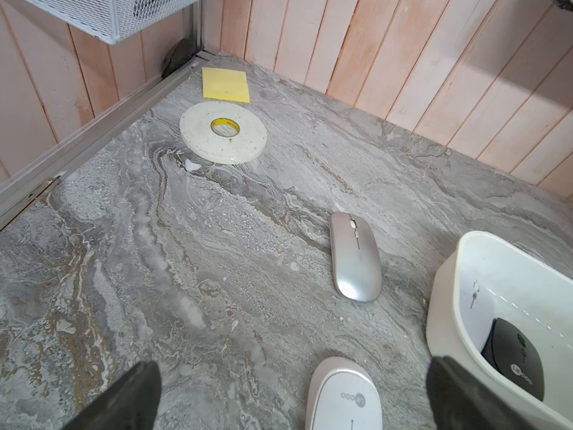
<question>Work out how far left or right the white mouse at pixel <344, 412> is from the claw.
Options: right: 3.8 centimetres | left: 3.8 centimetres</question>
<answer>right: 3.8 centimetres</answer>
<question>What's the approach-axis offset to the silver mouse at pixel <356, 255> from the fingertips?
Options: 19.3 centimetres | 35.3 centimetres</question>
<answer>19.3 centimetres</answer>
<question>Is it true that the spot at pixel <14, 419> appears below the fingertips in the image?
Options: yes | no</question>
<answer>yes</answer>
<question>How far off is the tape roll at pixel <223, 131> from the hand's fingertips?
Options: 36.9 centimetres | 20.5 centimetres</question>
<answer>36.9 centimetres</answer>
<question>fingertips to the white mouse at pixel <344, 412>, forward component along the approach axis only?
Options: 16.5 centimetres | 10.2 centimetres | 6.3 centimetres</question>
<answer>6.3 centimetres</answer>
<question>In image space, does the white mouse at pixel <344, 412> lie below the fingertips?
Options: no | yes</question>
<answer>yes</answer>
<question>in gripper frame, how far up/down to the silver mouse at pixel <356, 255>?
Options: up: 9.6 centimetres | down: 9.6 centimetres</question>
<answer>down: 9.6 centimetres</answer>
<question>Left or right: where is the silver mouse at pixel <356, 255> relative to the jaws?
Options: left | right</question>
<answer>right</answer>
